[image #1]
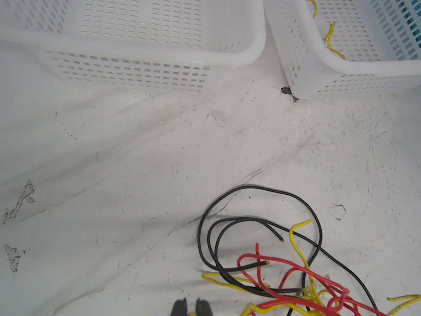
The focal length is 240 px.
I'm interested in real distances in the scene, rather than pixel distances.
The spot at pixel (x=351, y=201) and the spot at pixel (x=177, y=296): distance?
9.8 inches or so.
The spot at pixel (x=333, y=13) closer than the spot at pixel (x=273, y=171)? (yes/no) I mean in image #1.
no
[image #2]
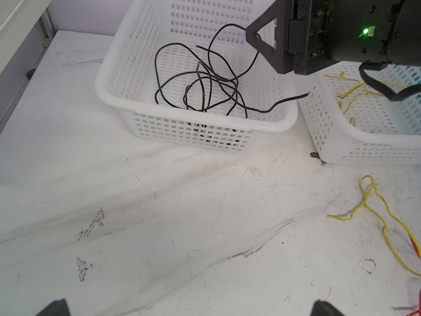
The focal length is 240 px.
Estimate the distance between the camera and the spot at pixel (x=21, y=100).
The spot at pixel (x=21, y=100) sits about 16.1 inches away.
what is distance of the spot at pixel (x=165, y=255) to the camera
Roughly 11.9 inches.
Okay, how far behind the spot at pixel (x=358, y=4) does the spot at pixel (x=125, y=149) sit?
The spot at pixel (x=125, y=149) is farther by 6.3 inches.
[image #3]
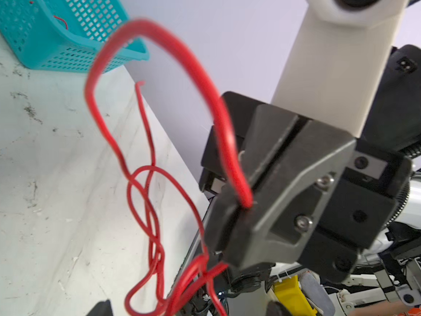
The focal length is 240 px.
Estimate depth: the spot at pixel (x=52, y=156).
The spot at pixel (x=52, y=156) sits about 12.7 inches away.
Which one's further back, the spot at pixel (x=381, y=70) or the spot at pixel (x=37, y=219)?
The spot at pixel (x=37, y=219), by depth.
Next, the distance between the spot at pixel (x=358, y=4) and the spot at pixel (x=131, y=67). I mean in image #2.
They're about 12.0 inches apart.
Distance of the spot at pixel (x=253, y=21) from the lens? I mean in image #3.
Around 24.8 inches.
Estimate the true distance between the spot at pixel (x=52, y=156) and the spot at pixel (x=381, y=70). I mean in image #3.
Roughly 14.1 inches.
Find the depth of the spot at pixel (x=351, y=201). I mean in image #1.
Somewhere near 13.1 inches.
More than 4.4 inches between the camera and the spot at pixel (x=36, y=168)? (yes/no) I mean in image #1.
yes
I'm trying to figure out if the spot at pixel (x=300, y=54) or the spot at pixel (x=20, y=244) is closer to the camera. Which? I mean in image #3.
Going with the spot at pixel (x=300, y=54).
